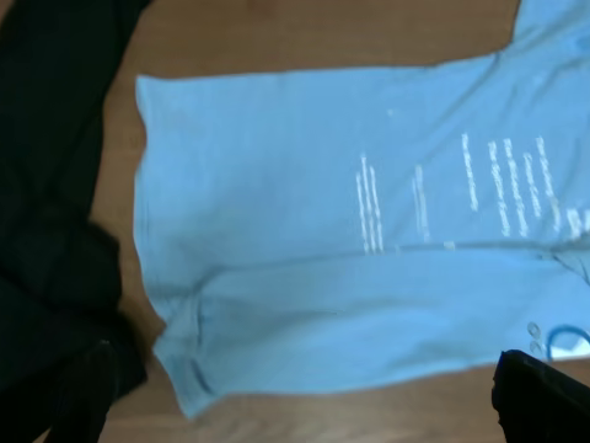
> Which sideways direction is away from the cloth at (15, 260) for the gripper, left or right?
right
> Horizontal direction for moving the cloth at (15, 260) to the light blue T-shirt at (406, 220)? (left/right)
right
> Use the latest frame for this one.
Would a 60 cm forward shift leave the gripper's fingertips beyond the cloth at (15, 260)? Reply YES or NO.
YES
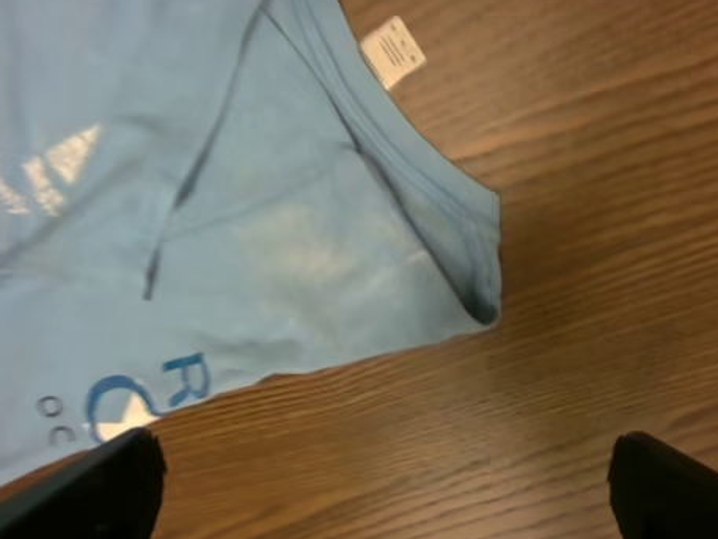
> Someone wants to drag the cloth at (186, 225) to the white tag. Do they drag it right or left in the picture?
right
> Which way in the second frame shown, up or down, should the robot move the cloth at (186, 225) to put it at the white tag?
up
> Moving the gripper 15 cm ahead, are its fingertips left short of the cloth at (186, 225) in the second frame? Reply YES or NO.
YES
